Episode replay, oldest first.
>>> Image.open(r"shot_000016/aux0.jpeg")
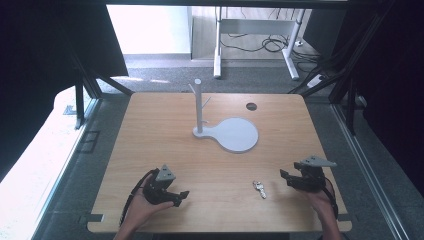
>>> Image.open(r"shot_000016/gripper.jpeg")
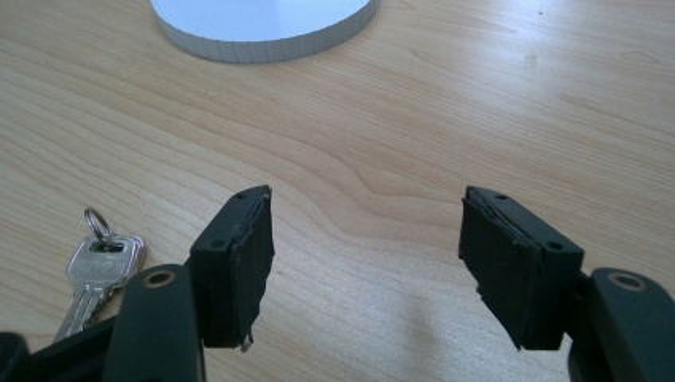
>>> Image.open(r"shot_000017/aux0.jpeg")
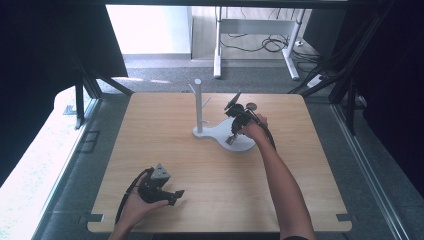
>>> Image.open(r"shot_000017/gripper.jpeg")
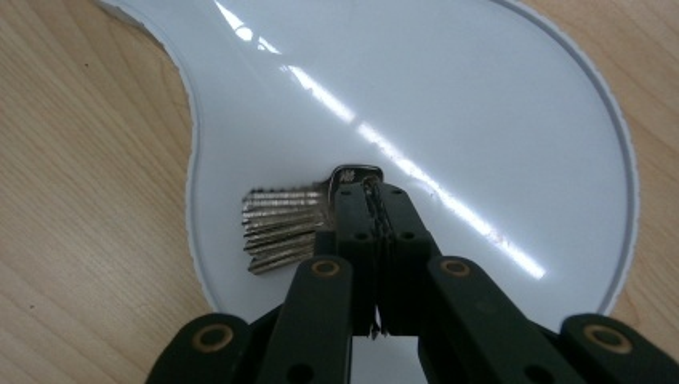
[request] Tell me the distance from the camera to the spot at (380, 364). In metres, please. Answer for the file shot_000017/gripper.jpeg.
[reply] 0.131
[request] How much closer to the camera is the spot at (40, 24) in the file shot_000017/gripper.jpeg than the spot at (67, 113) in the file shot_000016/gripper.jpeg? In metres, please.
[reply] 0.061
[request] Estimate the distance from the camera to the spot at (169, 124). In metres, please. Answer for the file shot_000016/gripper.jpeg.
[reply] 0.193
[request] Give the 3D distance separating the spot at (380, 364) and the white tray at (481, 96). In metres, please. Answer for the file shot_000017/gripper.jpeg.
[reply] 0.109
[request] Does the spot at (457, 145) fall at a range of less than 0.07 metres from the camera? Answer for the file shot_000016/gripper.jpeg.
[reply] nope
